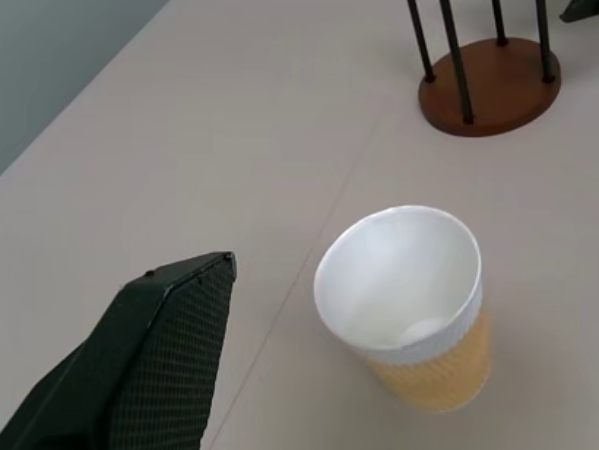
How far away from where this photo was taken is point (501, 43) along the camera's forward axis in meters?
0.431

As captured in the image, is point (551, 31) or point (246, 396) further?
point (551, 31)

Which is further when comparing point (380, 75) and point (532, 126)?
point (380, 75)

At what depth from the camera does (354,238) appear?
26.8cm

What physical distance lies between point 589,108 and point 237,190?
0.264 meters

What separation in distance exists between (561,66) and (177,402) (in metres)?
0.405

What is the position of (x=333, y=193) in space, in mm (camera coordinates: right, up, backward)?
(26, 23, -416)

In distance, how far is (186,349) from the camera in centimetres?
8.2

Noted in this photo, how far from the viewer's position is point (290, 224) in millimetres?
414

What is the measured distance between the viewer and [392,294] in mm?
281

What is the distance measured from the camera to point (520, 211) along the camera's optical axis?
13.29 inches

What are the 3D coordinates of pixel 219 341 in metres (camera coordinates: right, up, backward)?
(-0.013, -0.020, -0.099)

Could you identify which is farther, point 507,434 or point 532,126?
point 532,126

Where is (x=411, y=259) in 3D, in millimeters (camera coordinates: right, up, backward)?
(53, -16, -270)

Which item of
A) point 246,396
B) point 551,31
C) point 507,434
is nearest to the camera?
point 507,434

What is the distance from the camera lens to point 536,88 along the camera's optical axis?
38.8 centimetres

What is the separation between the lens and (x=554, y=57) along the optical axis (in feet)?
1.310

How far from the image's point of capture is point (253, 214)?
0.437 metres

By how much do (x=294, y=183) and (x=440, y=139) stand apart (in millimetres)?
114

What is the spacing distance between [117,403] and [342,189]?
0.357 m

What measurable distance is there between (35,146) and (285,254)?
391 mm

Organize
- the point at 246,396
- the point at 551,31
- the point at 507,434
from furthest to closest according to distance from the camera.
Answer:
the point at 551,31 → the point at 246,396 → the point at 507,434

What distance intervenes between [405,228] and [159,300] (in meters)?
0.198
